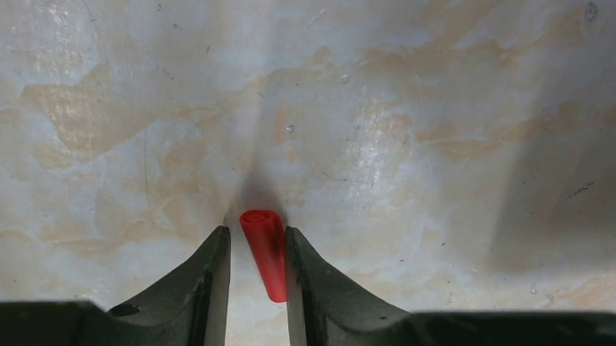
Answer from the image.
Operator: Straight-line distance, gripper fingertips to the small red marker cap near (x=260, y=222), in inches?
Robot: Something like 0.3 in.
